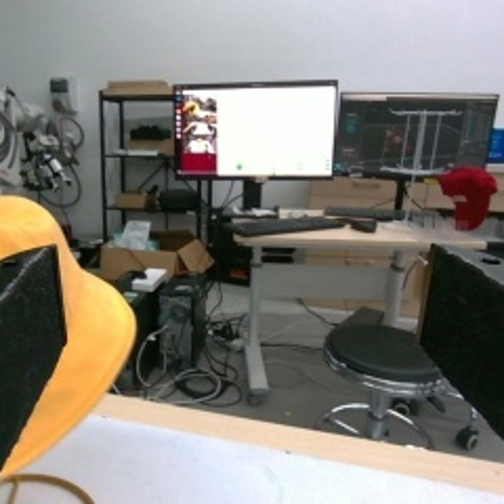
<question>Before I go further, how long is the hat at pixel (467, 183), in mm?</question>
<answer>182 millimeters</answer>
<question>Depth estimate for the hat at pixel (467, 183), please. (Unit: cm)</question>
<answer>144.8 centimeters</answer>
